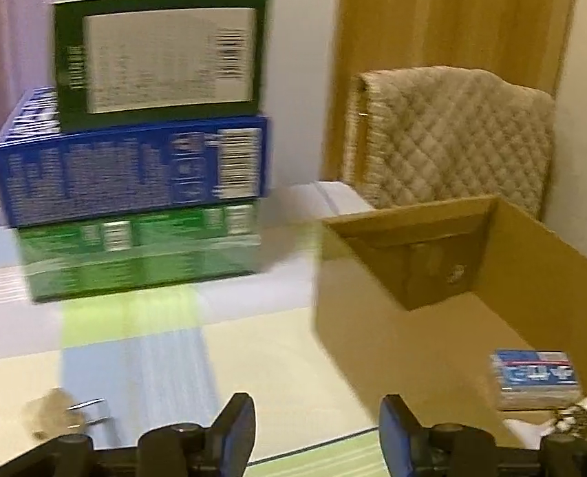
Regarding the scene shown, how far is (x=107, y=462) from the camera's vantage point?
91mm

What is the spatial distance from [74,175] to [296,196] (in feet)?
1.211

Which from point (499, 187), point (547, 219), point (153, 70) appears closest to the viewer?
point (153, 70)

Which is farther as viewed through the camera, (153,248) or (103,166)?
(153,248)

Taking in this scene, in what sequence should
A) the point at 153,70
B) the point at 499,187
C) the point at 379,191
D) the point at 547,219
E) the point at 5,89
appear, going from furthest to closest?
the point at 5,89 > the point at 547,219 > the point at 499,187 > the point at 379,191 > the point at 153,70

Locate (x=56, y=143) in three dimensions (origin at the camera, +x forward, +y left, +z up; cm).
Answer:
(44.1, 22.2, 9.2)

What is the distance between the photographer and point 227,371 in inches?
18.01

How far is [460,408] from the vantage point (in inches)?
11.34

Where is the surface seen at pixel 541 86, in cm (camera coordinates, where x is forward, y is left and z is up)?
(88.4, -47.2, 30.3)

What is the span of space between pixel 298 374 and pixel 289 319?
0.079m

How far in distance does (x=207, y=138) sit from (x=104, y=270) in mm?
178

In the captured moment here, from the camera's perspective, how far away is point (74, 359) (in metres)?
0.454

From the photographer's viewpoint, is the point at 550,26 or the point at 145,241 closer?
the point at 145,241

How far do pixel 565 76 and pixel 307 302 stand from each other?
73.0 cm

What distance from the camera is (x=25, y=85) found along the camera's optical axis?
1.266m

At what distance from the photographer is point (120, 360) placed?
0.459m

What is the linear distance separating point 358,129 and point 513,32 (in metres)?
0.358

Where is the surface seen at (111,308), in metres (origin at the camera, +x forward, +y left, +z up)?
(0.522, 0.195, -0.072)

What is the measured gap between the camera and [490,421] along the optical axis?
0.259 metres

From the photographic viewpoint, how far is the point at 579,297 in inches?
16.92

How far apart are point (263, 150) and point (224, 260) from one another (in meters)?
0.131

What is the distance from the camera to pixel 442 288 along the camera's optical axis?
1.803ft
